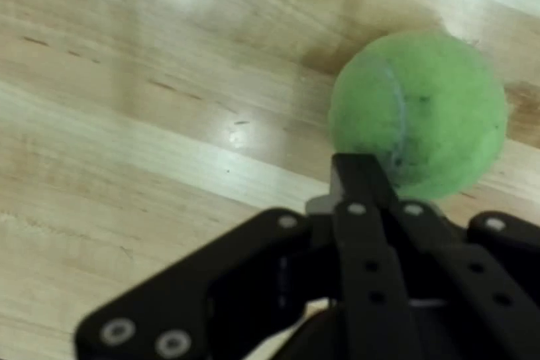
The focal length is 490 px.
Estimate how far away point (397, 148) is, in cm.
15.8
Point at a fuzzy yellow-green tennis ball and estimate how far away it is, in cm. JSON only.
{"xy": [429, 103], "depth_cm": 15.5}
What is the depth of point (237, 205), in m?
0.25
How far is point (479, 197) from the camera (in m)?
0.24
